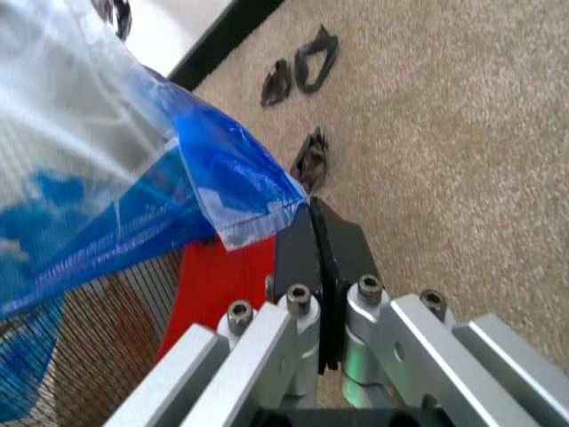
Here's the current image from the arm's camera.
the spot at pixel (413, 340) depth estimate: 7.1 cm
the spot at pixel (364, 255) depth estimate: 10.6 cm
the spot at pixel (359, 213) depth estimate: 28.5 cm
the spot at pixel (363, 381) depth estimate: 9.6 cm
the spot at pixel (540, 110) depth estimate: 21.1 cm
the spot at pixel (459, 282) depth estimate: 21.5 cm
